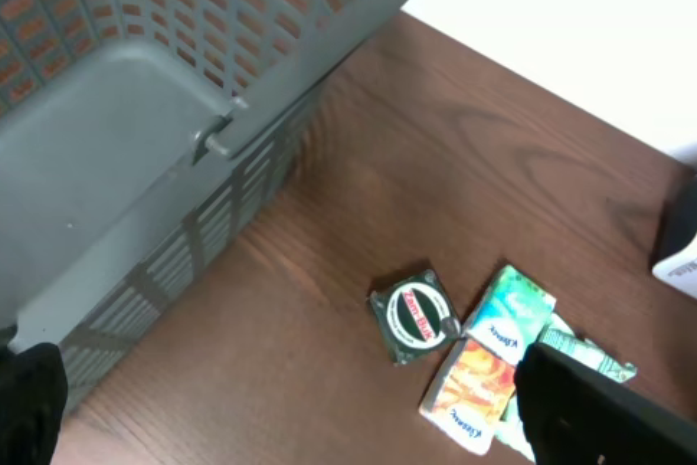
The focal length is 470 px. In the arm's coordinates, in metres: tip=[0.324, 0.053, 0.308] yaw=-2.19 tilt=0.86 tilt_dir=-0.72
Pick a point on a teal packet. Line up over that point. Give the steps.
Teal packet: pixel (506, 323)
Where the gripper would land: (241, 397)
Offset right in the picture ≈ 0.222 m
Offset up in the picture ≈ 0.060 m
Picture right, in the arm's axes = (cos(yaw), sin(yaw)) = (cos(-2.19), sin(-2.19)) = (-0.580, -0.814)
Picture up, in the arm's axes = (-sin(yaw), cos(yaw)) = (0.814, -0.580)
Move = offset right × picture right + offset up × picture up = 0.222 × (-0.580, -0.814) + 0.060 × (0.814, -0.580) = (-0.080, -0.216) m
New position = tip + move = (0.324, 0.053) + (-0.080, -0.216) = (0.244, -0.163) m
Length of the move = √((-0.080)² + (-0.216)²) = 0.230 m
Lined up before the move (within 0.02 m)? 0.230 ≥ 0.02, so no
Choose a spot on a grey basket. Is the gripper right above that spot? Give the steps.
Grey basket: pixel (128, 64)
Where the gripper would land: (241, 397)
Offset right in the picture ≈ -0.127 m
Offset up in the picture ≈ 0.307 m
Picture right, in the arm's axes = (cos(yaw), sin(yaw)) = (cos(-2.19), sin(-2.19)) = (-0.580, -0.814)
Picture up, in the arm's axes = (-sin(yaw), cos(yaw)) = (0.814, -0.580)
Move = offset right × picture right + offset up × picture up = -0.127 × (-0.580, -0.814) + 0.307 × (0.814, -0.580) = (0.324, -0.075) m
New position = tip + move = (0.324, 0.053) + (0.324, -0.075) = (0.648, -0.022) m
Length of the move = √(0.324² + (-0.075)²) = 0.333 m
Lined up (within 0.02 m)? 0.333 ≥ 0.02, so no
